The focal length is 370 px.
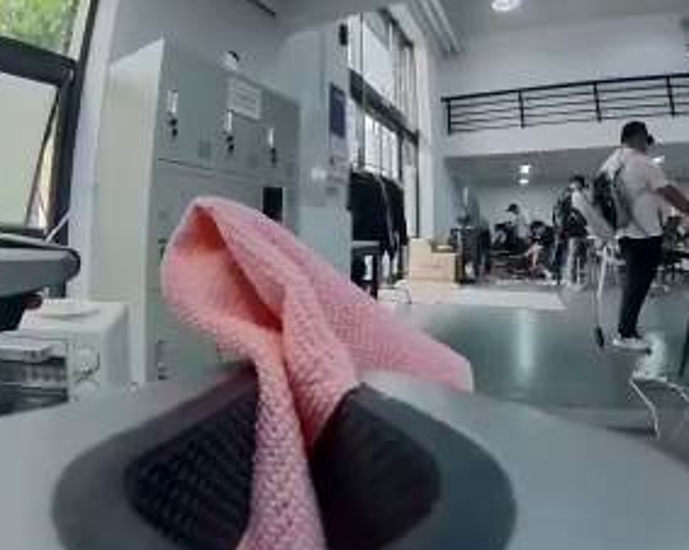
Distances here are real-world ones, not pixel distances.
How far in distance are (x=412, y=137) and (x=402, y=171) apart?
0.71 m

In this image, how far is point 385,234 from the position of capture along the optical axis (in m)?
3.42

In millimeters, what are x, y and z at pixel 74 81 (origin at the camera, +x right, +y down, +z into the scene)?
(-1245, -840, 1248)

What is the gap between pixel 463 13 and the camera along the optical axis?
5347 mm

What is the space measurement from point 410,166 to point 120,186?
5.36 metres

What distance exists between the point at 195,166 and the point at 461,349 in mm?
2289

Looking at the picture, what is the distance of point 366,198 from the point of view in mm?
3402

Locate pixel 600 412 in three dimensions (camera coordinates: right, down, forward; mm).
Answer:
(1263, 729, 1701)

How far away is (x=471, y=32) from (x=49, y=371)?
25.009 ft

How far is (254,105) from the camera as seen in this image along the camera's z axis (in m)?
1.45

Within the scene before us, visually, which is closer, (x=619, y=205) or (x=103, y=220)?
(x=103, y=220)

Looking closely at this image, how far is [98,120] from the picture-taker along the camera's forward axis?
1.20 meters

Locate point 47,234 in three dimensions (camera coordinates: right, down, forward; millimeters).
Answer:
(-1320, -116, 1334)

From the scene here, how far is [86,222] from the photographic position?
1274 millimetres

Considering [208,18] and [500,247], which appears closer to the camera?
[208,18]

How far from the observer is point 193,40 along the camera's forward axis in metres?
1.55

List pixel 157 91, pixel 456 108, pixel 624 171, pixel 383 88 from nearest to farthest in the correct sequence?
pixel 157 91 < pixel 624 171 < pixel 383 88 < pixel 456 108

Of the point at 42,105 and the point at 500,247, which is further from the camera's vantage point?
the point at 500,247

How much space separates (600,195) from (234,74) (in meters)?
2.60

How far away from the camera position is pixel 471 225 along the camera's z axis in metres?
6.18

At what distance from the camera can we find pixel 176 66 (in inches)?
41.67

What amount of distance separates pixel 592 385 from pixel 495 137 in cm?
526.5

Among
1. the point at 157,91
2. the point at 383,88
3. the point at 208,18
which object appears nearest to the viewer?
the point at 157,91
